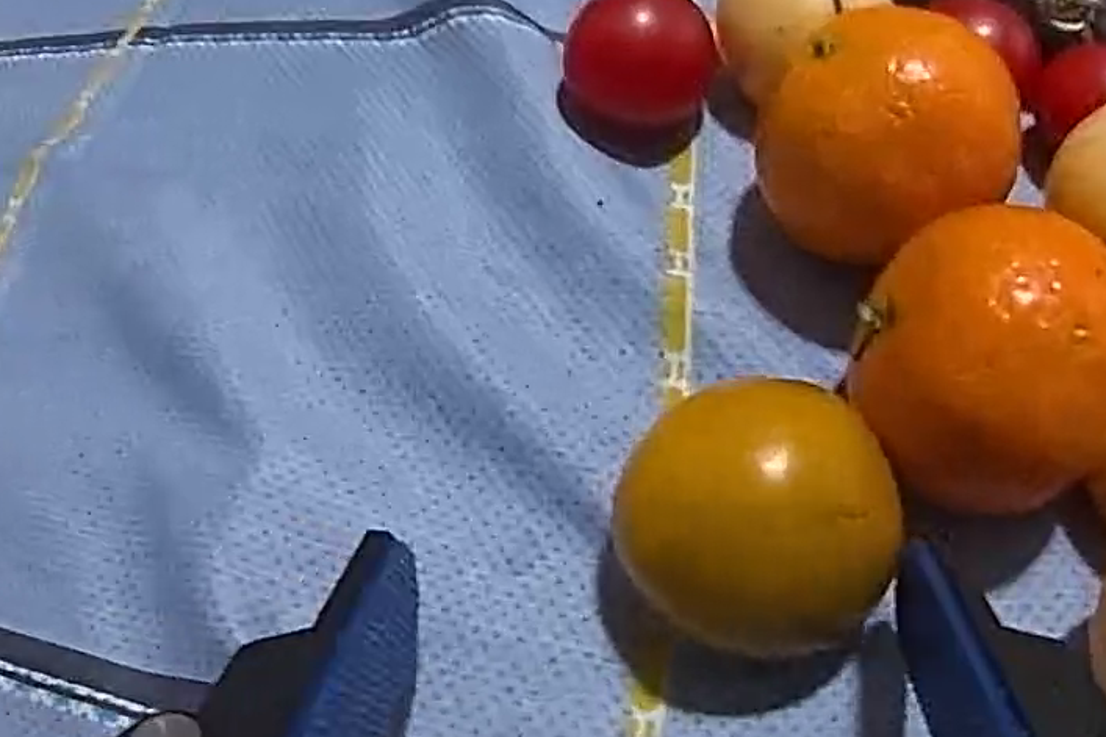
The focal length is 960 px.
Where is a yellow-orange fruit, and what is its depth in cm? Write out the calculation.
Pixel: (757, 512)
Edge pixels: (610, 517), (903, 517)
Apparent span = 903 - 610 = 293 px
Physical span: about 3.7 cm
Depth = focal length * physical span / apparent span = 960 * 3.7 / 293 = 12.1 cm
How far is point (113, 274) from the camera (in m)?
0.174
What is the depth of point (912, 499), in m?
0.142
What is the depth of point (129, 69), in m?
0.218
